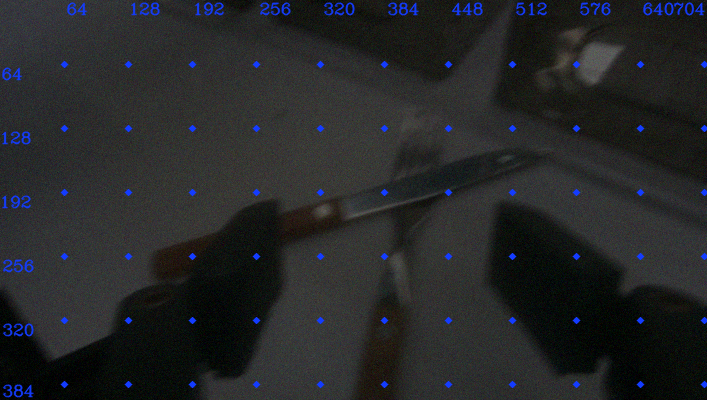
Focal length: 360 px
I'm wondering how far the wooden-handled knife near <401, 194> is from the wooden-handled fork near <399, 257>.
I'd say 33 millimeters.
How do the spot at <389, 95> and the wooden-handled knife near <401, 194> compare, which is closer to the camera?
The wooden-handled knife near <401, 194> is closest.
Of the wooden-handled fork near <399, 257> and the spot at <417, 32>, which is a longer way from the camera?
The spot at <417, 32> is more distant.
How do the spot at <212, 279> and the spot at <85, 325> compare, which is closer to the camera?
The spot at <212, 279> is in front.
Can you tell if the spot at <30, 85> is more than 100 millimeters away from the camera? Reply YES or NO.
YES
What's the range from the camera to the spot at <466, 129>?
203 millimeters, roughly.
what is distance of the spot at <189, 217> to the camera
198 millimeters or so.
